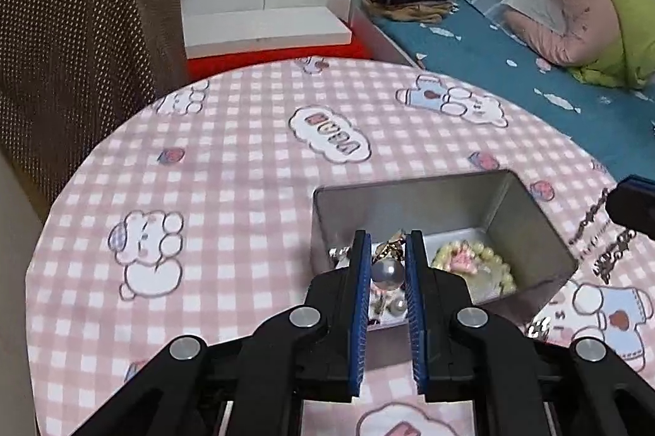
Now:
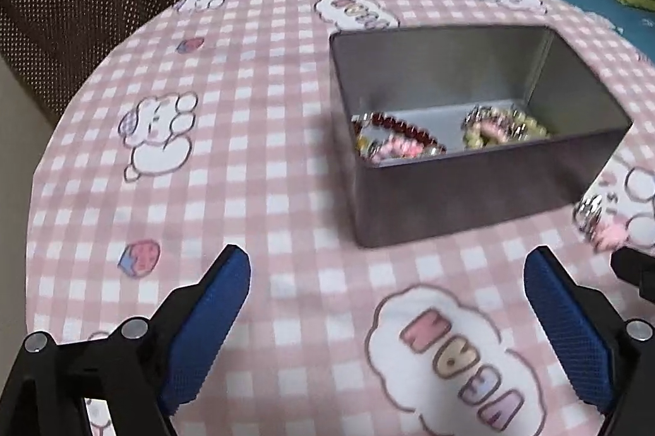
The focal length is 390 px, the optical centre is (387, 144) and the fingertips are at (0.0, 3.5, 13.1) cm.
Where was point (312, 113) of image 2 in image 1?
[292, 245]
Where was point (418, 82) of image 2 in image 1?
[388, 218]
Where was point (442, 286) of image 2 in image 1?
[412, 403]
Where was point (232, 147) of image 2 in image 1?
[220, 275]
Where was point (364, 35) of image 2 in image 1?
[343, 188]
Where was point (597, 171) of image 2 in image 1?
[546, 301]
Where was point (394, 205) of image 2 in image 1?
[371, 339]
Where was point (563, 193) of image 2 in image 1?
[517, 318]
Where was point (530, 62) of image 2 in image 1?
[490, 198]
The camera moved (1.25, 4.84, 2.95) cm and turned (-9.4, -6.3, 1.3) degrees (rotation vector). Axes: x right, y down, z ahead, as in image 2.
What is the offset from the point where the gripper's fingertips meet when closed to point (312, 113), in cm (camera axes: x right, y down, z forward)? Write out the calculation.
In image 1: (292, 245)
Lens distortion: too large to triangulate
Estimated depth: about 25.4 cm
Right of the camera = (x - centre x) * depth / focal length = (312 - 387) * 25.4 / 390 = -4.9 cm
Down from the camera = (y - centre y) * depth / focal length = (113 - 144) * 25.4 / 390 = -2.0 cm
From the fingertips = (right, down, depth) - fingertips = (-4.9, -2.0, 25.4) - (0.0, 3.5, 13.1) = (-4.9, -5.5, 12.3) cm
Is that point where the fingertips would close? no
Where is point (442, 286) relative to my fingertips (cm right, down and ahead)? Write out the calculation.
In image 1: (412, 403)
Lens distortion: too large to triangulate
Estimated depth: about 18.1 cm
Right of the camera: about 2.7 cm
Down from the camera: about 6.9 cm
From the fingertips = (right, down, depth) - fingertips = (2.7, 6.9, 18.1) - (0.0, 3.5, 13.1) = (2.7, 3.4, 5.0) cm
Is that point where the fingertips would close? no
